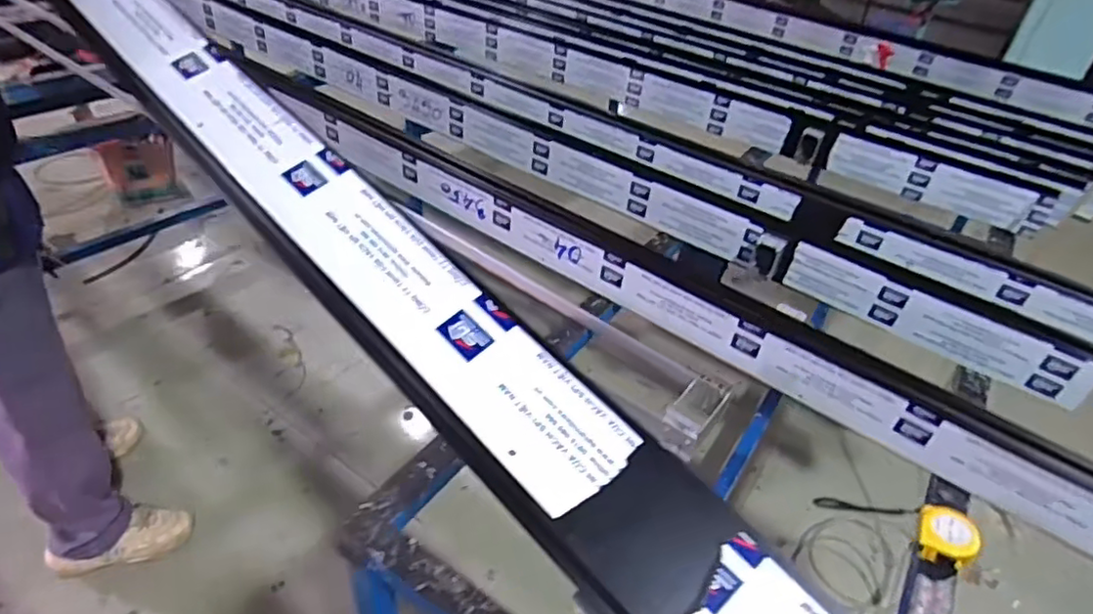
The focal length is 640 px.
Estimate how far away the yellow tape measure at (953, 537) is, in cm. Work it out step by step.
Endpoints: (917, 536), (981, 536)
Actual span ≈ 7.8 cm
Span in the image = 981 − 917 = 64 px
Distance = focal length × actual span / span in the image = 640 × 7.8 / 64 = 78.0 cm
